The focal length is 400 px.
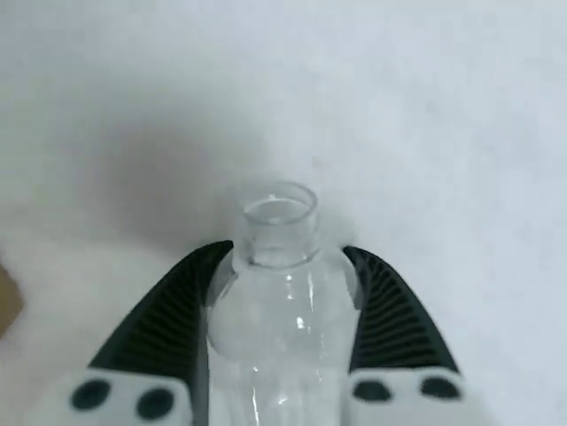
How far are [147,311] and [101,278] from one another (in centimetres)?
5.1

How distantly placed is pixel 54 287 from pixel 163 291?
6.2 centimetres

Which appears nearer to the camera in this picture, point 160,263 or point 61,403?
point 61,403

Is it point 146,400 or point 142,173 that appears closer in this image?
point 146,400

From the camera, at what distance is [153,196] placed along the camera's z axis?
12.2 centimetres

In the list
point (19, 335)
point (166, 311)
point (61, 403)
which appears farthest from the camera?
point (19, 335)

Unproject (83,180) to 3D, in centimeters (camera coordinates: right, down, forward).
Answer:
(-6.2, -1.0, 11.9)

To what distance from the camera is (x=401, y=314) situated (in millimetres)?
101

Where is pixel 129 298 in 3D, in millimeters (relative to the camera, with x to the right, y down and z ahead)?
(-58, 31, 144)

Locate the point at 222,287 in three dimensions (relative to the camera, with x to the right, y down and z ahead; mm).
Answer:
(-20, 22, 118)

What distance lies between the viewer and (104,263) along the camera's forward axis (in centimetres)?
13.6

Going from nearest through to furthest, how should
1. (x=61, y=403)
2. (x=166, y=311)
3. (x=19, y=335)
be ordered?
(x=61, y=403), (x=166, y=311), (x=19, y=335)

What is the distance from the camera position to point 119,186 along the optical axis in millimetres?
120

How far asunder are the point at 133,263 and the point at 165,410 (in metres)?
0.073

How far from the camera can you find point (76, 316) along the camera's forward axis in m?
0.150

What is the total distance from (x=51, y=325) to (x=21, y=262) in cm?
3.0

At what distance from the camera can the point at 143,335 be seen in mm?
92

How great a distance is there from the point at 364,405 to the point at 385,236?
6.3 centimetres

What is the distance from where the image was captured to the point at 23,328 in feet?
0.503

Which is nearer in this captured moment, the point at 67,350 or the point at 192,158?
the point at 192,158

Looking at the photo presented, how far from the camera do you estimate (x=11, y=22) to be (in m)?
0.096

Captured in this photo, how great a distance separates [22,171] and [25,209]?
0.014 metres

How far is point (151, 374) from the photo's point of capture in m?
0.082
